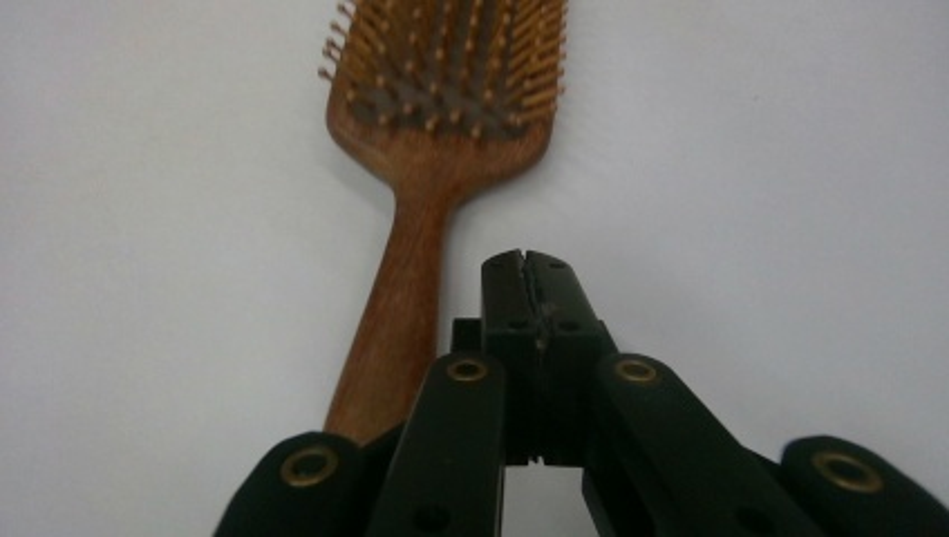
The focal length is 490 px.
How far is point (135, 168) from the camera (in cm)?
17.5
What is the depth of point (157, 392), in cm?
14.6
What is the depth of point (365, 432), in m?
0.115
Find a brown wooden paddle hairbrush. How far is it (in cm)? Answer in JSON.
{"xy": [446, 77], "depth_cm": 17.3}
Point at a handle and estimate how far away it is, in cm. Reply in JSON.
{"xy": [390, 359], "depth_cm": 12.8}
